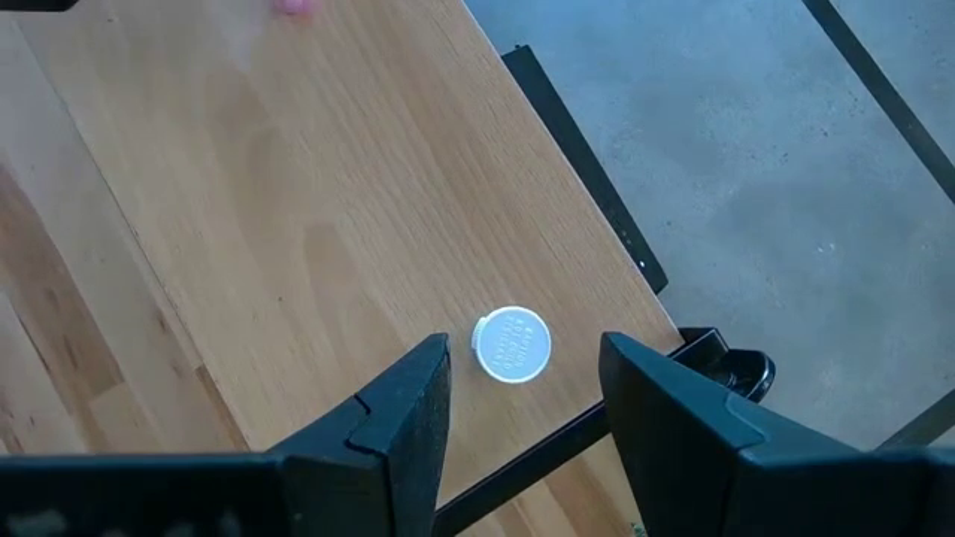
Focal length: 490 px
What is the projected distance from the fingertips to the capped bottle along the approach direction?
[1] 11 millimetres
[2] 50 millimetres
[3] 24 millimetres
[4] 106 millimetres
2
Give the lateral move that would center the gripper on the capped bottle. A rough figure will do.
Left: 3 millimetres
